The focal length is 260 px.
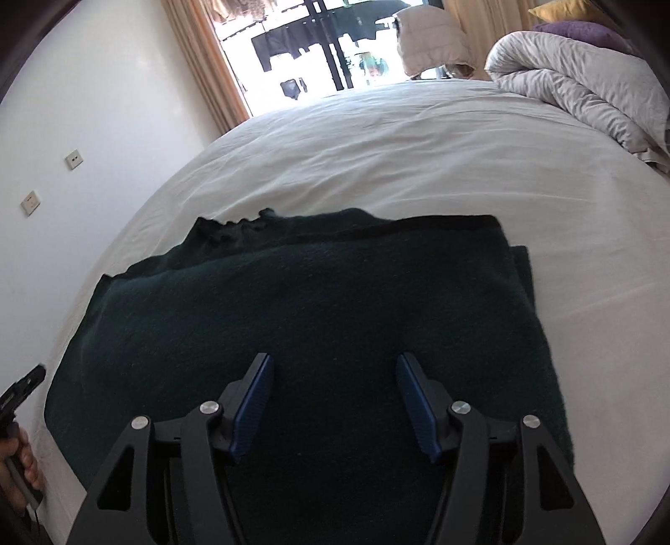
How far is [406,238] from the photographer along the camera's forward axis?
6.11 inches

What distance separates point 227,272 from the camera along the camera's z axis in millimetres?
173

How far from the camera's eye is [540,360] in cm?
9.1

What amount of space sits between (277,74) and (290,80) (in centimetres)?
20.0

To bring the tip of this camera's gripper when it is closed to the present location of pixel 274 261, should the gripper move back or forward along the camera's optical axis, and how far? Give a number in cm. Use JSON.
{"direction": "forward", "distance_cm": 3.7}

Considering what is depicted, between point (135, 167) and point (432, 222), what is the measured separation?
169.9cm

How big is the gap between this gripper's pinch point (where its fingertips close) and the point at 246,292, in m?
0.07

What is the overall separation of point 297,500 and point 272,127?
2.766 feet

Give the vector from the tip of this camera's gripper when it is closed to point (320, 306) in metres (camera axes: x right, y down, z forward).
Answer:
(-0.010, -0.028, 0.008)

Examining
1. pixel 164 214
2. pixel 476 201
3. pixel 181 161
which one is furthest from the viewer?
pixel 181 161

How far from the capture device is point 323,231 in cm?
19.2

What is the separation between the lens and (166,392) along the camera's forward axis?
123mm

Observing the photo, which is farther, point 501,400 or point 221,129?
point 221,129

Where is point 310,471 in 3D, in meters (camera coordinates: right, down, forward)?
(-0.011, 0.078, 0.090)

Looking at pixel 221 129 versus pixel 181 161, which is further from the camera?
pixel 221 129

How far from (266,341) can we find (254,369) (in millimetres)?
31

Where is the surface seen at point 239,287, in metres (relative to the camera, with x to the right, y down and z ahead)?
(-0.064, -0.002, 0.161)

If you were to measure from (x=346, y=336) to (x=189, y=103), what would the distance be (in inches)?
88.51

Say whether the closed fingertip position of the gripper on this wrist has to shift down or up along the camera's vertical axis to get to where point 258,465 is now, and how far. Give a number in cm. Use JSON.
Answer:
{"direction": "down", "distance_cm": 4.4}

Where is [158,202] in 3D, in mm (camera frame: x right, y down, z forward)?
(-420, -208, 471)

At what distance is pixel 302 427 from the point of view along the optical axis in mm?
102

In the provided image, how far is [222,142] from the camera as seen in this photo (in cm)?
72.0

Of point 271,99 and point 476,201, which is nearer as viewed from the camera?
point 476,201

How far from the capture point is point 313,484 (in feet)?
0.28

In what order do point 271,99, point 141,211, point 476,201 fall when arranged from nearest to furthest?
1. point 476,201
2. point 141,211
3. point 271,99

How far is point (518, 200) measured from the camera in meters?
0.19
